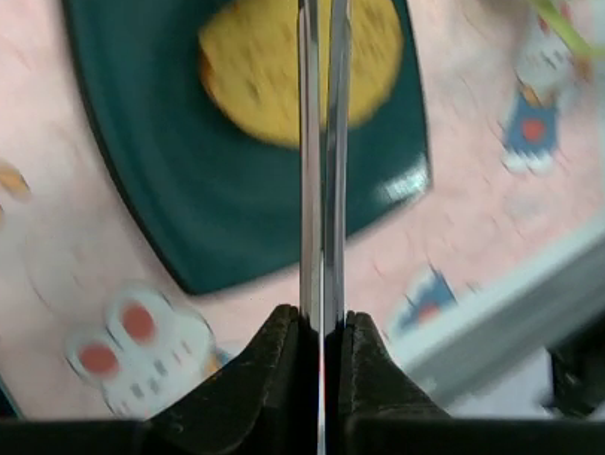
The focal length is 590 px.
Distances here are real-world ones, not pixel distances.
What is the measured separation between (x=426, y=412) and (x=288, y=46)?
9.33 inches

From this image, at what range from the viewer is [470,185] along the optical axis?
1.355ft

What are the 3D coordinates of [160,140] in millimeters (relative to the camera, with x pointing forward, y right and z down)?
(280, -66, -40)

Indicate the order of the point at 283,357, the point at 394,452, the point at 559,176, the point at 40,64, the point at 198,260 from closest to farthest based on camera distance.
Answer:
the point at 394,452, the point at 283,357, the point at 40,64, the point at 198,260, the point at 559,176

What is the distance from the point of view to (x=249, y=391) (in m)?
0.092

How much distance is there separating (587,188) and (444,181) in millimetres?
168

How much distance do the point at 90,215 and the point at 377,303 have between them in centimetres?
19.1

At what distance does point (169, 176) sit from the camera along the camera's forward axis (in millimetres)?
285

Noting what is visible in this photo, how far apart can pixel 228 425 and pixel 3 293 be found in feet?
0.770

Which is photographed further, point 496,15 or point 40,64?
point 496,15

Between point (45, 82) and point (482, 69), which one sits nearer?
point (45, 82)

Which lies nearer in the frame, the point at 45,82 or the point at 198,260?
the point at 45,82

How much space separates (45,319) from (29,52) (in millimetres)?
121

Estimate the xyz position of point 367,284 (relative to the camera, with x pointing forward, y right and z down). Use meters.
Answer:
(0.381, 0.043, 0.037)

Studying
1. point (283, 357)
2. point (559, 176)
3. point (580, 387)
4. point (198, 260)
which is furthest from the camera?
point (580, 387)

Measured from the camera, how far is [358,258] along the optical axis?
374 mm

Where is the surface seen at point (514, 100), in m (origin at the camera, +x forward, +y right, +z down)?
(0.420, 0.155, -0.092)

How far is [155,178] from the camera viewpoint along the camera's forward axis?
0.923 feet

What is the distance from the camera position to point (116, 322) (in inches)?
11.93

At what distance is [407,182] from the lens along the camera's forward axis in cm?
36.0

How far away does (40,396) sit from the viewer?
0.958 feet

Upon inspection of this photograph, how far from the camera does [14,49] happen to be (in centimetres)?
25.9

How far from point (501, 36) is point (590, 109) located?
0.405 ft
